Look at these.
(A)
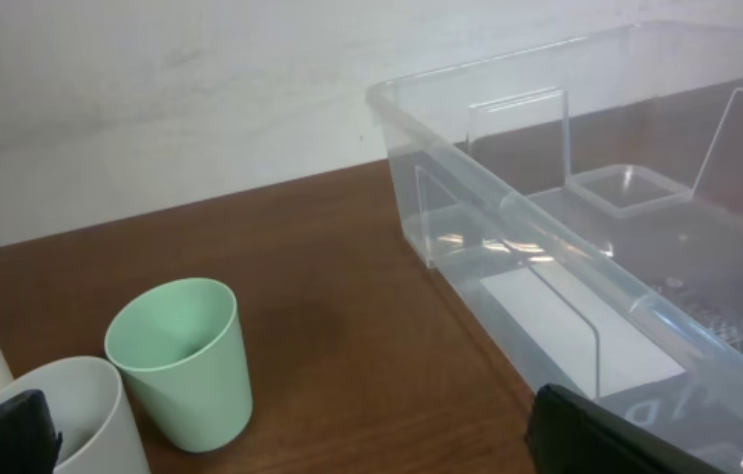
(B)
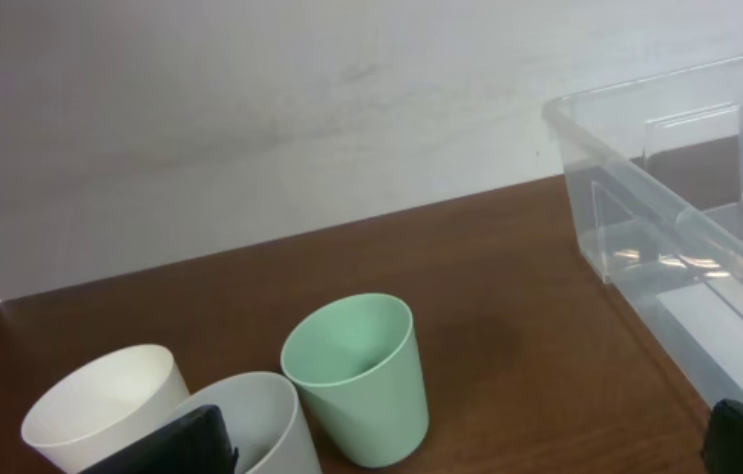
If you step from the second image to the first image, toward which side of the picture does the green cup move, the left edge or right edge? left edge
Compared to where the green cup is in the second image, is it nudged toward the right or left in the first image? left
